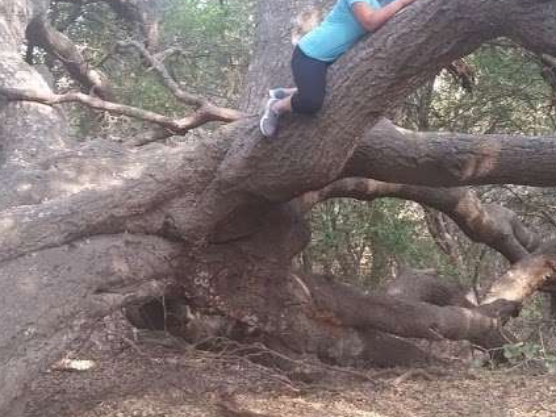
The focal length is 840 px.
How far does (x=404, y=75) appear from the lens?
3875 millimetres

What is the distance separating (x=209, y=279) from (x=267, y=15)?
2022mm

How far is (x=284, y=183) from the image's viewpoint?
451cm

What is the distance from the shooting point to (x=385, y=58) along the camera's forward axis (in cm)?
383

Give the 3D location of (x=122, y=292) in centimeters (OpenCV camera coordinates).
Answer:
(-89, 48, 487)

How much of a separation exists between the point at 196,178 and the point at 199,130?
4.83ft

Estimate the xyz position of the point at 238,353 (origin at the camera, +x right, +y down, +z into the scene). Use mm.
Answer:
(-274, 1006, 5968)

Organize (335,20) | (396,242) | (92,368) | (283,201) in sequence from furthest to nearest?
(396,242) → (92,368) → (283,201) → (335,20)

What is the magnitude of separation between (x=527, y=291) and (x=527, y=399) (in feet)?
3.80

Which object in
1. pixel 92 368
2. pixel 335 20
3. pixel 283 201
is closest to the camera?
pixel 335 20

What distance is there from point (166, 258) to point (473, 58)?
11.0 feet

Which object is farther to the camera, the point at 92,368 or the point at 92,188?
the point at 92,368

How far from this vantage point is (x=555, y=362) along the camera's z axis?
375cm

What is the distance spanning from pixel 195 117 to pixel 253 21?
130 inches

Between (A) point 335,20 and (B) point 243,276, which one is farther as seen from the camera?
(B) point 243,276

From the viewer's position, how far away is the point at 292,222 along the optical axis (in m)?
5.48

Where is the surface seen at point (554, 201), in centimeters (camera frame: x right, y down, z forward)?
(261, -7, 790)

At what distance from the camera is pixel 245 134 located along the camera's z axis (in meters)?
4.57

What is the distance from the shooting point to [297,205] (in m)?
5.44

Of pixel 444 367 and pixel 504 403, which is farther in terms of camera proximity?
pixel 444 367

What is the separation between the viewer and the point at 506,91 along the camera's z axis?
722 centimetres

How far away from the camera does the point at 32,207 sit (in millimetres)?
4968

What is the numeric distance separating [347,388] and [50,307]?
212 centimetres
